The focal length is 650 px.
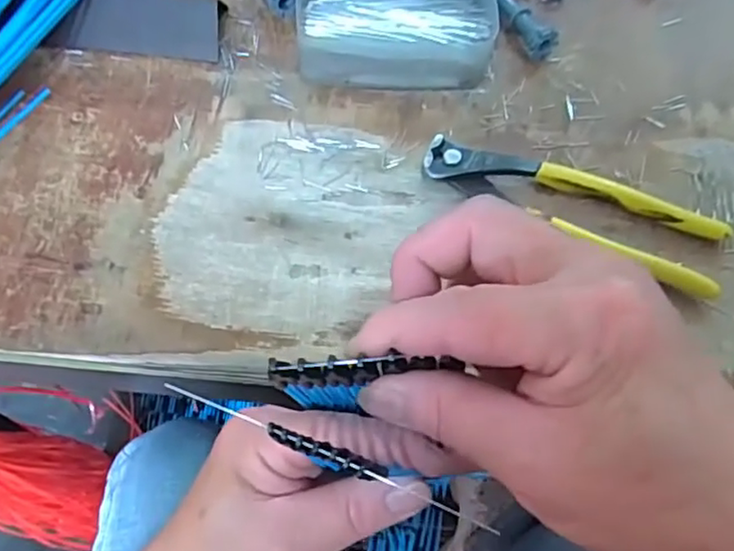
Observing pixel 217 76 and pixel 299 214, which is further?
pixel 217 76

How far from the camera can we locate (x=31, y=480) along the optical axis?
556mm

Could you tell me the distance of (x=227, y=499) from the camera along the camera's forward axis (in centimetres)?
22.0

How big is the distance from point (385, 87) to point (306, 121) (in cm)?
5.5

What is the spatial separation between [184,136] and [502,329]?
10.88 inches

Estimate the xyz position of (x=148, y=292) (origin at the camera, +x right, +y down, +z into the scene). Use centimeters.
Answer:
(-11.3, 0.9, 32.9)

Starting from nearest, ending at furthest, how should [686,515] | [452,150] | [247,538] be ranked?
[686,515] → [247,538] → [452,150]

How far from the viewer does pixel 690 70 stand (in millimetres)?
432

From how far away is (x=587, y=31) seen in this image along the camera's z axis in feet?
1.438

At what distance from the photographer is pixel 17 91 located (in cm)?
38.1

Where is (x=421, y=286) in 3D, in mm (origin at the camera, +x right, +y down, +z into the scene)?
(16, 3, 188)

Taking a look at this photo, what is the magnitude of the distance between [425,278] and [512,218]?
29mm

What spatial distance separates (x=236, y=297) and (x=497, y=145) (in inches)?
7.10

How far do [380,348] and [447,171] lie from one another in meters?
0.201

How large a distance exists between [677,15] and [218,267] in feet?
1.180

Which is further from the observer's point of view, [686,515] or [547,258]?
[547,258]

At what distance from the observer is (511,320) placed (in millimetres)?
161

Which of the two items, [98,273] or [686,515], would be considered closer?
[686,515]

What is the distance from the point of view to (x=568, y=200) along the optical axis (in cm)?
37.4

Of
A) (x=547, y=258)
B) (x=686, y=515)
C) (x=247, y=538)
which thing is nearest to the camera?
(x=686, y=515)

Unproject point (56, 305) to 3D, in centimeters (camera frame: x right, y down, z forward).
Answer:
(-15.9, 1.5, 32.2)

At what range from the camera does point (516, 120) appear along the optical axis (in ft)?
1.315

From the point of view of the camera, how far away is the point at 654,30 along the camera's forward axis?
44.9cm
